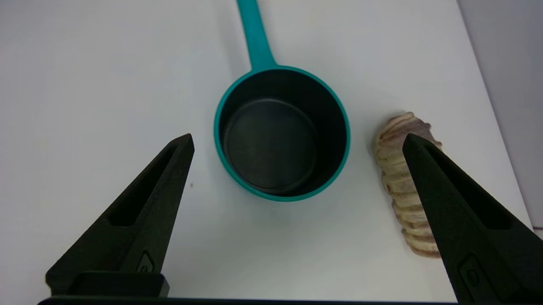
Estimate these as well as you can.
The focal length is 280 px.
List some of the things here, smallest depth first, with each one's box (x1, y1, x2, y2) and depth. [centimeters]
1. beige ridged toy food: [374, 112, 442, 258], 28.0 cm
2. teal saucepan: [214, 0, 350, 201], 28.5 cm

